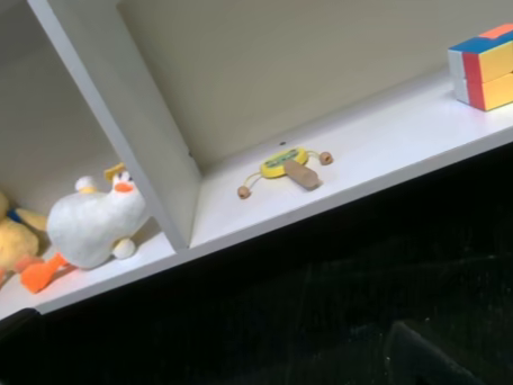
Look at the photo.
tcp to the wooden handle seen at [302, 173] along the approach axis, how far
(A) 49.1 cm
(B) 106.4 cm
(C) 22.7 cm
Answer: (C) 22.7 cm
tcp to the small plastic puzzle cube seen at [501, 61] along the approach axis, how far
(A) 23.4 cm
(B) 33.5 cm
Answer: (A) 23.4 cm
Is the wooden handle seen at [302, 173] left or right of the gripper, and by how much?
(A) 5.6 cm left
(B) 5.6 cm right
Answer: (B) 5.6 cm right
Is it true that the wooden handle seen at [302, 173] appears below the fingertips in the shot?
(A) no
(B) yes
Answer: (A) no
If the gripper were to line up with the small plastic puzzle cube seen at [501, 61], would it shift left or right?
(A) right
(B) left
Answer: (A) right
